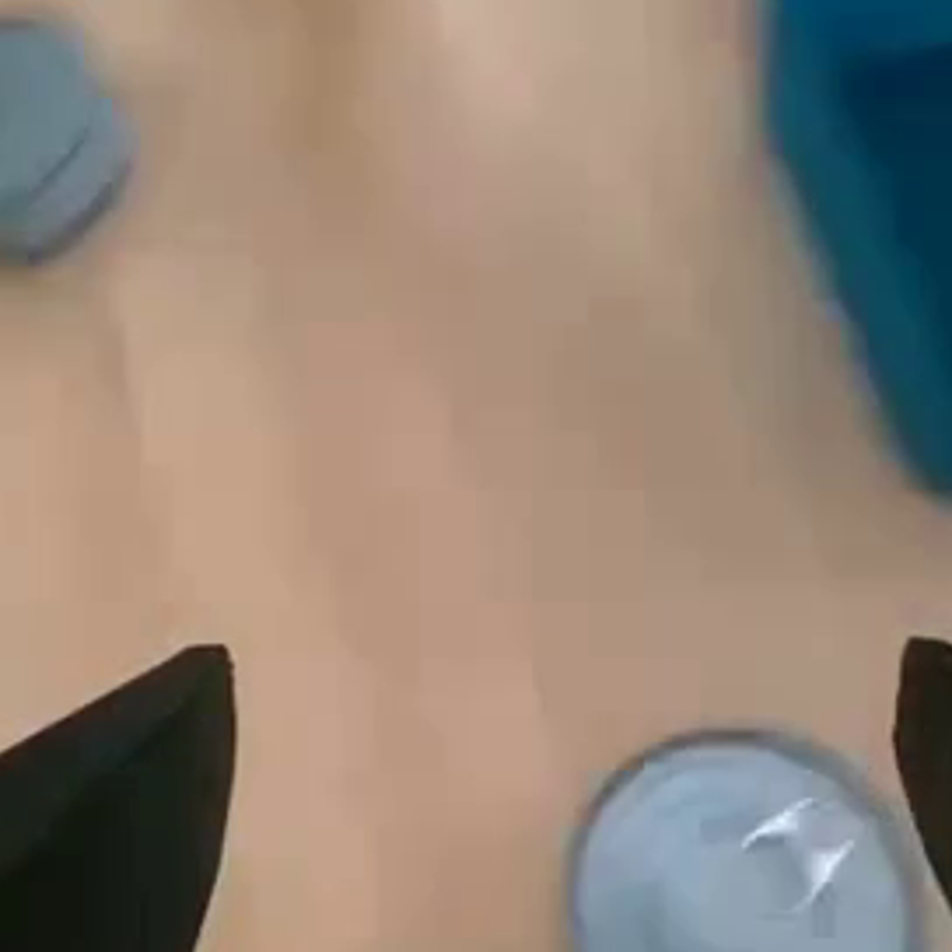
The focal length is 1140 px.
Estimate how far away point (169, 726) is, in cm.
8.7
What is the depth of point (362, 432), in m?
0.368
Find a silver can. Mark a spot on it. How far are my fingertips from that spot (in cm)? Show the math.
Where the fingertips would meet: at (576, 696), depth: about 10.9 cm
Silver can: at (747, 904), depth: about 27.7 cm
Forward = object depth - fingertip depth = 27.7 - 10.9 = 16.8 cm
Right of the fingertips: about 5.8 cm
Down from the fingertips: about 8.0 cm
Straight-line distance = sqrt(forward^2 + right^2 + down^2) = sqrt(16.8^2 + 5.8^2 + 8.0^2) = 19.5 cm
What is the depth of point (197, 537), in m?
0.359
